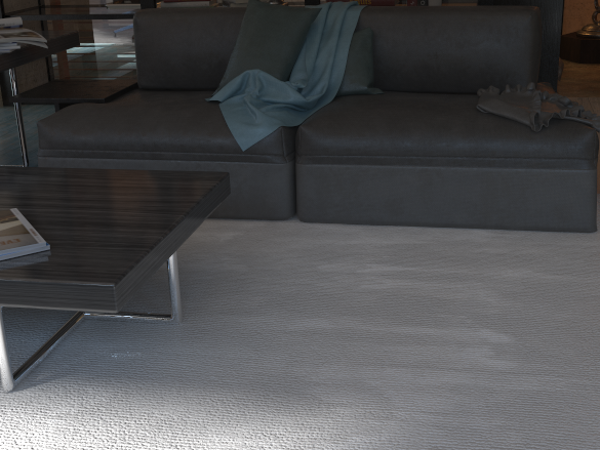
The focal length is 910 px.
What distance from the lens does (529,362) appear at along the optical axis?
2216mm

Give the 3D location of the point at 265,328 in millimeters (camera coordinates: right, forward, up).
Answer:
(-94, 2441, -279)

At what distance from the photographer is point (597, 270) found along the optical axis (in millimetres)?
2764

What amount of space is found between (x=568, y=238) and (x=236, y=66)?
140cm

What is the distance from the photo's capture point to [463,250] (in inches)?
116

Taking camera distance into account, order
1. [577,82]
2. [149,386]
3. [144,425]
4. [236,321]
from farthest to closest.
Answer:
[577,82]
[236,321]
[149,386]
[144,425]

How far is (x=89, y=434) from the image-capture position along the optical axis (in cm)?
197

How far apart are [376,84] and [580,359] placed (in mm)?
1727

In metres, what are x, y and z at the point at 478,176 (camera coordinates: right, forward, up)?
(0.60, 3.09, 0.16)

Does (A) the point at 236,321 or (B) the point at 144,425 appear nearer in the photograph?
(B) the point at 144,425

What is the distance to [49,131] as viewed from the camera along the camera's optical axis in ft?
11.2

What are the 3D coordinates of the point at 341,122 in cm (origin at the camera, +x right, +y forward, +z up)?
(14, 319, 36)

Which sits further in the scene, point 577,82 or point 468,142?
point 577,82

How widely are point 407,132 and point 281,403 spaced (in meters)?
1.33

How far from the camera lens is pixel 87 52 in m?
6.01

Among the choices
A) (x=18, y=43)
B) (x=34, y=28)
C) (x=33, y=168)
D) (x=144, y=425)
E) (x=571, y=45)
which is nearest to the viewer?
(x=144, y=425)

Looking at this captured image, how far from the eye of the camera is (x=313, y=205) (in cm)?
324

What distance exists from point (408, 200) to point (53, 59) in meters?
3.68

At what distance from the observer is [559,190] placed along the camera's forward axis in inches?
120

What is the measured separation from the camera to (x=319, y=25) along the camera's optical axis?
3603 mm

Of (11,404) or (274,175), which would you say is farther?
(274,175)

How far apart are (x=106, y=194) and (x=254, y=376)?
29.9 inches

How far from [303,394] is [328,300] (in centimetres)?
53
